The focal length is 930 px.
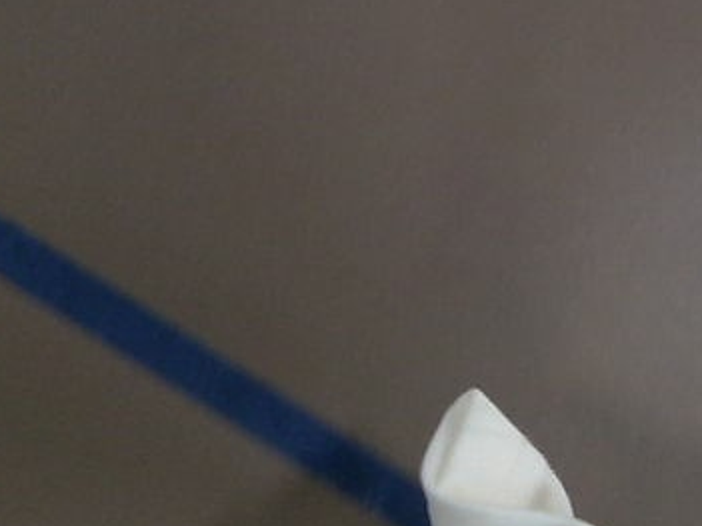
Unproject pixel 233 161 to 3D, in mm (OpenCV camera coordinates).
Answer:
(-25, -22, 203)

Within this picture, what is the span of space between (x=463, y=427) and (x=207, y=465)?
0.173ft

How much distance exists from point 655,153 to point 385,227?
2.72 inches

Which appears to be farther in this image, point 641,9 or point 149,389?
point 641,9

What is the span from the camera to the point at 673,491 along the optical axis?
0.202 m

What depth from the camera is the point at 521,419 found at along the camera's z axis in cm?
20.1

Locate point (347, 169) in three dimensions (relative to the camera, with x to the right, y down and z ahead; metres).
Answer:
(-0.001, -0.021, 0.206)

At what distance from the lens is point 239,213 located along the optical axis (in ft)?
0.659

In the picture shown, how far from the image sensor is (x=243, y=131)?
0.204 meters

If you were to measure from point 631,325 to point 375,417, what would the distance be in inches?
2.46

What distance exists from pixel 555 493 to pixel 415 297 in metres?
0.051

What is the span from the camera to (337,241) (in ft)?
0.665

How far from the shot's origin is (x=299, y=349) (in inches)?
7.78

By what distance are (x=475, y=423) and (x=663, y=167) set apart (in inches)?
3.04

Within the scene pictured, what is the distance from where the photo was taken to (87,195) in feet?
0.648

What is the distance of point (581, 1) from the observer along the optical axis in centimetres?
22.1

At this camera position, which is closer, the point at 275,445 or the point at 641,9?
the point at 275,445

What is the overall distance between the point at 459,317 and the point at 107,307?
0.073m

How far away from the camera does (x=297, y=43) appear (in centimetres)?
20.9

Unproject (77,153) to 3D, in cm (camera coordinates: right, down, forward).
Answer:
(-5.6, -2.3, 19.9)
